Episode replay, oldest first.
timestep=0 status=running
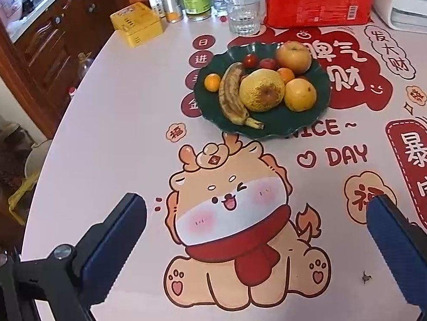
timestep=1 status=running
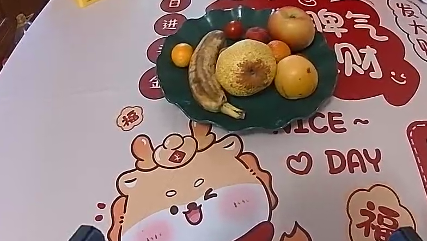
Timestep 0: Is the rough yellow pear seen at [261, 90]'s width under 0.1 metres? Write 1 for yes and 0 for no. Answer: 1
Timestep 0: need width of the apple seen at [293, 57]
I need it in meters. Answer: roughly 0.07 metres
